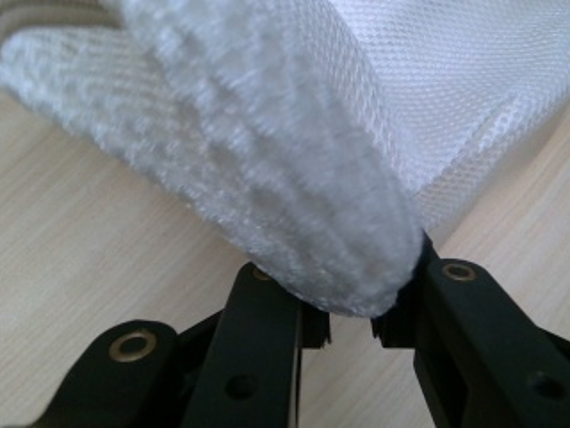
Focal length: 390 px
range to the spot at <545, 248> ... 15.5 centimeters
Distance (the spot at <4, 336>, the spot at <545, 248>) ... 21.7 centimeters
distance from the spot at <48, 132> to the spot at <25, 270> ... 6.0 centimeters
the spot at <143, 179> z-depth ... 16.9 centimeters
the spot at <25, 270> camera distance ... 15.9 centimeters
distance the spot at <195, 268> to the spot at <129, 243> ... 2.9 centimeters
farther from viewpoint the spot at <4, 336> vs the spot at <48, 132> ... the spot at <48, 132>
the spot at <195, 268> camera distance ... 15.7 centimeters
